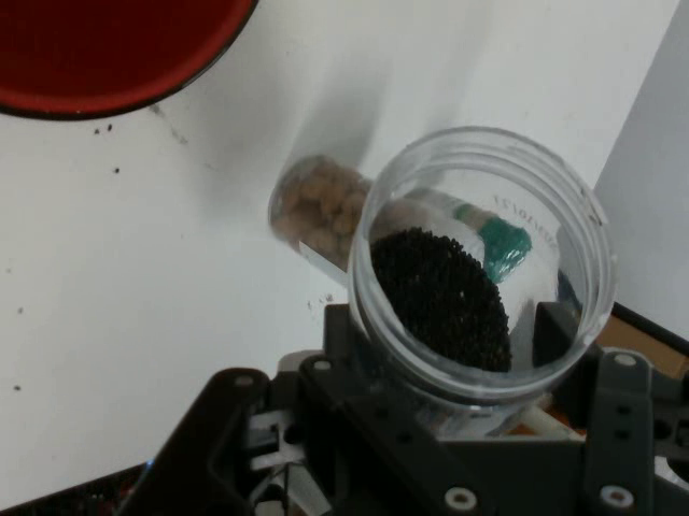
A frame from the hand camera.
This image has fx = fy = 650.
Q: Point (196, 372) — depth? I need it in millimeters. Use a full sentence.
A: The distance between the lens and point (196, 372) is 424 mm.
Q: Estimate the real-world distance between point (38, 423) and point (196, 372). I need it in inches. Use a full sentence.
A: Going straight from point (38, 423) to point (196, 372) covers 3.9 in.
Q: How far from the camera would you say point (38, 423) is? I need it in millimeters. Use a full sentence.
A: From the lens, point (38, 423) is about 355 mm away.
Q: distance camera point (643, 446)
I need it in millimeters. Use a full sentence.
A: Measured from the camera, point (643, 446) is 109 mm away.
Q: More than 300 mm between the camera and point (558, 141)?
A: yep
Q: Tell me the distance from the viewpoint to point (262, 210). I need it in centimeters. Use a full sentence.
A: Point (262, 210) is at a depth of 39.7 cm.
